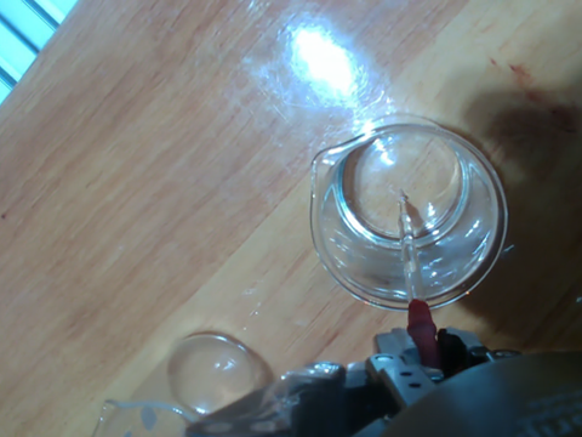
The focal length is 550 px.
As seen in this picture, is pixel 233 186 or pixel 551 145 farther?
pixel 233 186

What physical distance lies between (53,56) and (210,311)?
0.591 feet

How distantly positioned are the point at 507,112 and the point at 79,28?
252 mm

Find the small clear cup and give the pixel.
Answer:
(408, 209)

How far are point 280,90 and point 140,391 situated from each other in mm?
222

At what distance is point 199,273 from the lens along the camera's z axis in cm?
35.4

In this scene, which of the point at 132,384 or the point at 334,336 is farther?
the point at 132,384

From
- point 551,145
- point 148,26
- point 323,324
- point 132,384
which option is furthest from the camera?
point 132,384

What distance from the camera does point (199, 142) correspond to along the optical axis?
1.098 feet

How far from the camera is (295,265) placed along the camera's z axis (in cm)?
34.2

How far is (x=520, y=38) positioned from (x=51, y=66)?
0.271 metres

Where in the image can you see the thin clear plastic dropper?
[410,253]

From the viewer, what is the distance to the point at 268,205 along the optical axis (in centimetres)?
33.6

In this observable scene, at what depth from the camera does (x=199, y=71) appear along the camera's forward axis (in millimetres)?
325

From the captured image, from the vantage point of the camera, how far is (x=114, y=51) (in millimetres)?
332

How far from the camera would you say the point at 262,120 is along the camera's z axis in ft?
1.067

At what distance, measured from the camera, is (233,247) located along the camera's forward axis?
0.346 m

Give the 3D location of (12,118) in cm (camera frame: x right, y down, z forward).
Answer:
(-17.0, -6.1, 35.2)

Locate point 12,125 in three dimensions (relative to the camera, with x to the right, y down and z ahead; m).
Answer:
(-0.171, -0.057, 0.353)
